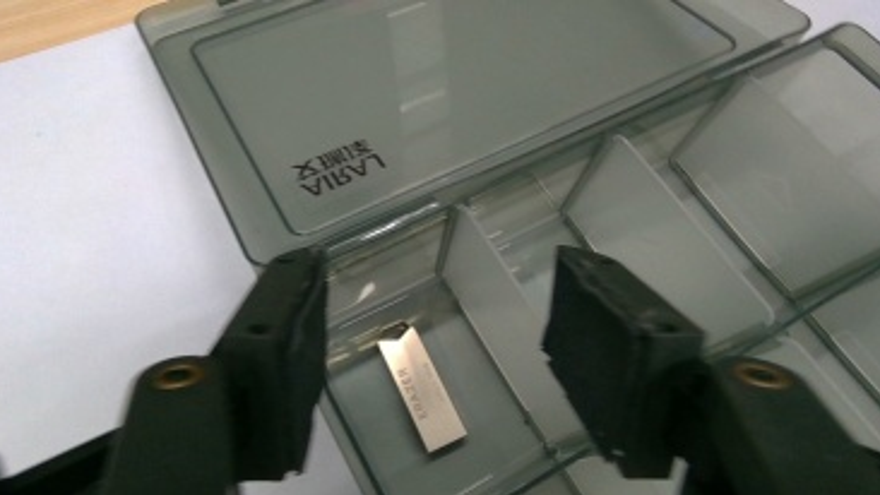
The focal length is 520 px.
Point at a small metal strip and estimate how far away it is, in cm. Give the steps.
Pixel: (412, 366)
Opposite edges: (390, 329), (447, 443)
Span in the image = sqrt((447 - 390)**2 + (443 - 329)**2) = 127 px
Physical span ~ 3.6 cm
Depth = focal length * physical span / span in the image = 520 * 3.6 / 127 = 14.7 cm
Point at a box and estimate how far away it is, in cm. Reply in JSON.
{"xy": [433, 138], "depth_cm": 18.2}
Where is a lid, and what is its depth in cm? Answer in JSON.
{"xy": [354, 102], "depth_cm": 18.7}
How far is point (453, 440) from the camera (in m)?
0.141
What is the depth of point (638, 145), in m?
0.180
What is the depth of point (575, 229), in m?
0.172
